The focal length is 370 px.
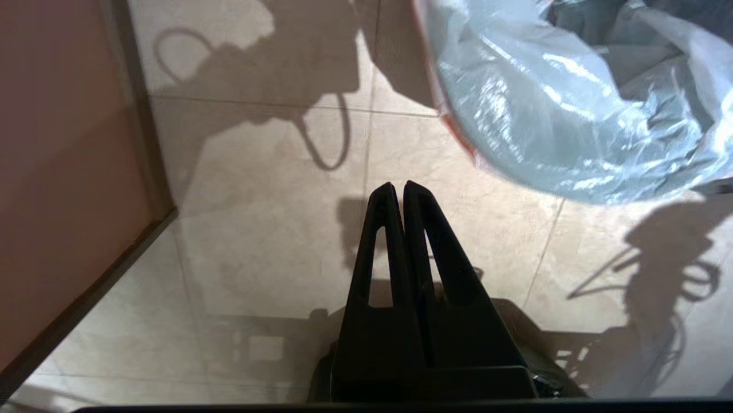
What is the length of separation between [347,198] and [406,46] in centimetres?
23.1

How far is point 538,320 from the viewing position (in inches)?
27.04

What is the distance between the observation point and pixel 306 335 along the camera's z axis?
0.716m

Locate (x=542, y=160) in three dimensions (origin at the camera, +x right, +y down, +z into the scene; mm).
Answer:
(118, -34, 247)

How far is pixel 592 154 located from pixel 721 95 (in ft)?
0.254

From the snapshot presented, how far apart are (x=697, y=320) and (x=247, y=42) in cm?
90.2

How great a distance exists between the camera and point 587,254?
0.617 m

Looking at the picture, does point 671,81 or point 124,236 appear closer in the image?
point 671,81

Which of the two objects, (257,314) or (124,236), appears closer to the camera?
(124,236)

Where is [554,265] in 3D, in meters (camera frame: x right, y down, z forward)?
(0.322, 0.093, 0.628)

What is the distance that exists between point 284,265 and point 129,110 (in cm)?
32.2

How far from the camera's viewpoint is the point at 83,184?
1.317 feet

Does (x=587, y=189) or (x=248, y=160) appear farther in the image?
(x=248, y=160)

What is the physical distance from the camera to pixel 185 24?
1.514 feet

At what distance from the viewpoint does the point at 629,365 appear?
741 millimetres

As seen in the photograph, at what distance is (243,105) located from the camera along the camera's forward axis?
509mm

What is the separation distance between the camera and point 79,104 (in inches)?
15.24
